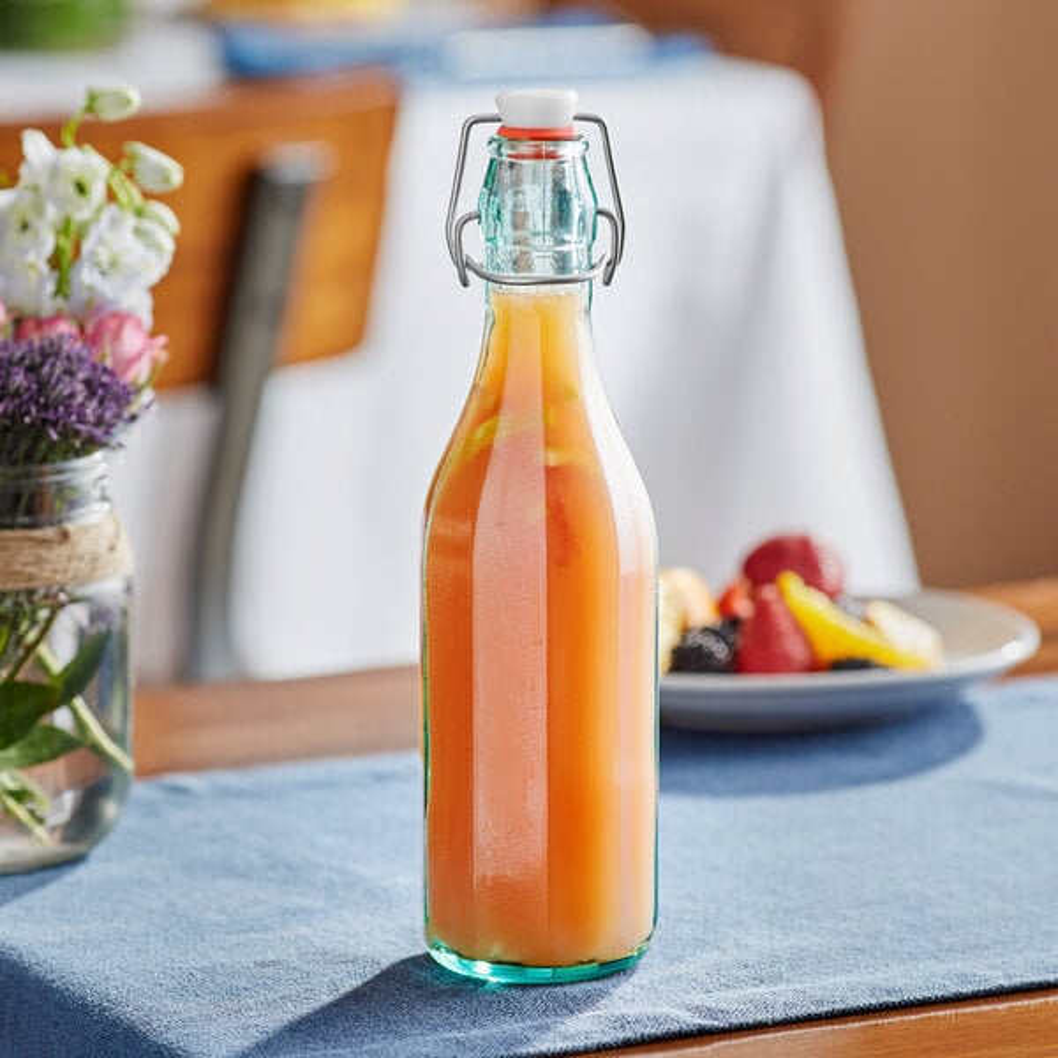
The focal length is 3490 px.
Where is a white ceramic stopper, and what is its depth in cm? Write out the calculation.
Location: (536, 108)
Endpoints: (496, 108), (575, 106)
Apparent size = sqrt((575 - 496)^2 + (108 - 106)^2) = 79 px
Actual size: about 2.3 cm
Distance = focal length * actual size / apparent size = 3490 * 2.3 / 79 = 101.6 cm
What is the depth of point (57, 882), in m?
1.148
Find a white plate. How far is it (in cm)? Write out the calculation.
Location: (859, 692)
Endpoints: (662, 720), (1039, 632)
Apparent size = sqrt((1039 - 662)^2 + (720 - 632)^2) = 387 px
Actual size: about 14.3 cm
Distance = focal length * actual size / apparent size = 3490 * 14.3 / 387 = 129.0 cm
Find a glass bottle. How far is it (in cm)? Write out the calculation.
Location: (542, 600)
Endpoints: (535, 92), (542, 981)
Apparent size = sqrt((542 - 535)^2 + (981 - 92)^2) = 889 px
Actual size: about 26.5 cm
Distance = focal length * actual size / apparent size = 3490 * 26.5 / 889 = 104.0 cm
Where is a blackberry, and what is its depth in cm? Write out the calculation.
Location: (704, 651)
Endpoints: (672, 656), (734, 644)
Apparent size = sqrt((734 - 672)^2 + (656 - 644)^2) = 63 px
Actual size: about 2.4 cm
Distance = focal length * actual size / apparent size = 3490 * 2.4 / 63 = 133.0 cm
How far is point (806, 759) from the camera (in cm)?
127.7
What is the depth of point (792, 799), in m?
1.230
